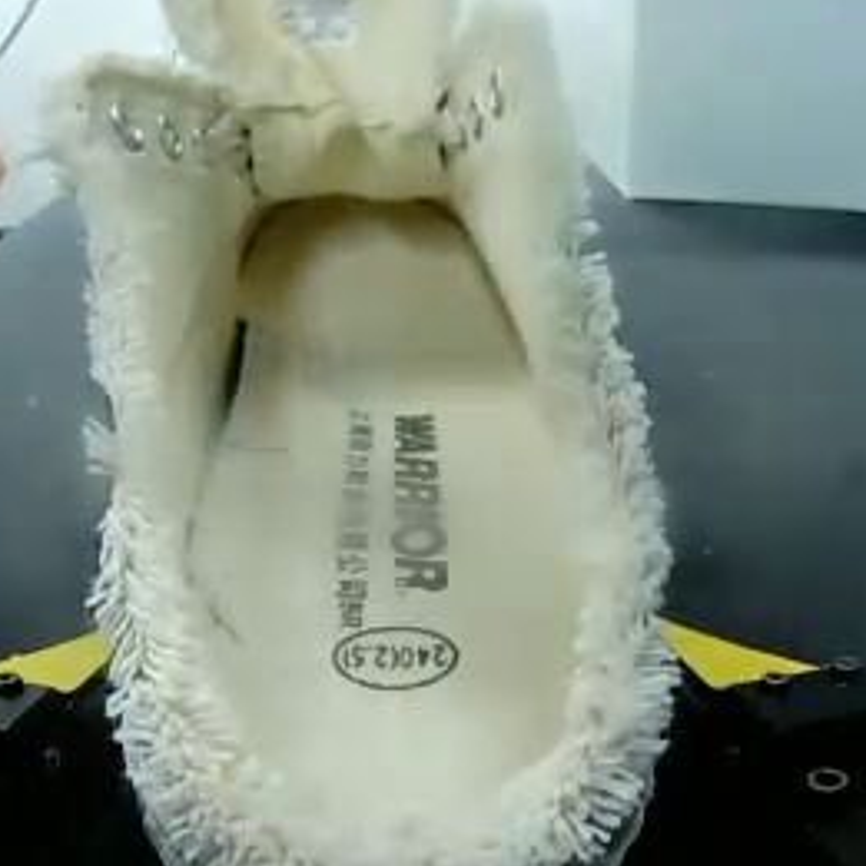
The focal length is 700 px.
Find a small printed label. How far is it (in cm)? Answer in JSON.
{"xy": [383, 658], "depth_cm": 9.7}
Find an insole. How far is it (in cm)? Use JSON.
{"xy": [383, 535], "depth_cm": 11.8}
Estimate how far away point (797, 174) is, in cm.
34.0
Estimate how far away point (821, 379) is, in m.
0.19
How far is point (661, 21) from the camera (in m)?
0.30
